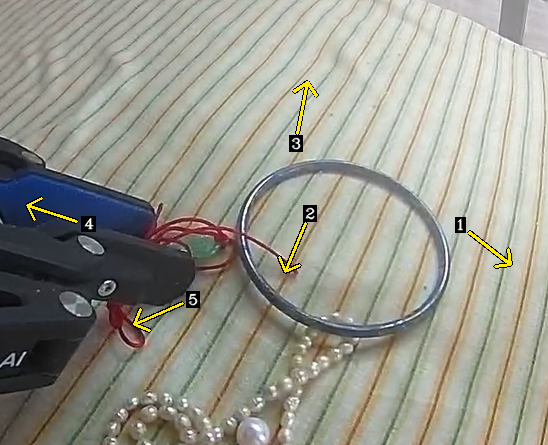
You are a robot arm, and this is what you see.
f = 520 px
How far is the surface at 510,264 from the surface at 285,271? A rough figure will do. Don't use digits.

eighty millimetres

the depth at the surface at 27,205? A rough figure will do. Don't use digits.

one hundred twenty-nine millimetres

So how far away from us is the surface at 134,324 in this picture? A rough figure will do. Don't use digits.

one hundred forty-three millimetres

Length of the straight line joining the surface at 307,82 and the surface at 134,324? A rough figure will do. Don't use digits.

one hundred thirty-four millimetres

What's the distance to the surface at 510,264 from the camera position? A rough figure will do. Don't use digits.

one hundred sixty-seven millimetres

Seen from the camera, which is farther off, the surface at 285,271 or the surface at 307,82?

the surface at 307,82

